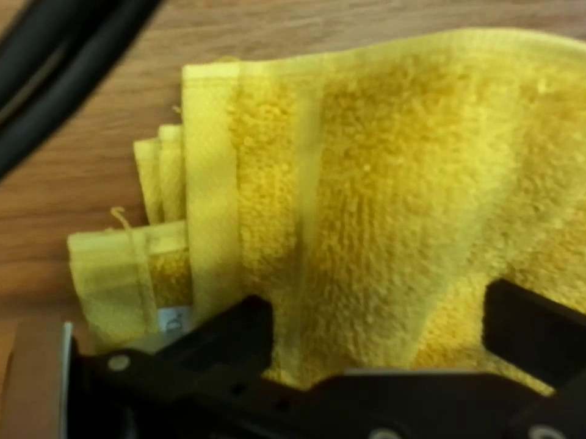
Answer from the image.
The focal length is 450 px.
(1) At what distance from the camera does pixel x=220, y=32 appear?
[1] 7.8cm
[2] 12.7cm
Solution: 2
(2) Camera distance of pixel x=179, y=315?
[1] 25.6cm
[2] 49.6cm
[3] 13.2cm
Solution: 3
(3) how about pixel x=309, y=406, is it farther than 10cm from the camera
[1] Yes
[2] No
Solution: 2
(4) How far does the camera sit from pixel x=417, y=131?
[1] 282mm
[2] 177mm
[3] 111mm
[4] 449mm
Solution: 3
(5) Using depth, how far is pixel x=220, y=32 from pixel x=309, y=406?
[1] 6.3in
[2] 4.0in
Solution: 2
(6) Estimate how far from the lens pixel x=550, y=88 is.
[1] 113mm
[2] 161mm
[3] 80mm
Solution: 1
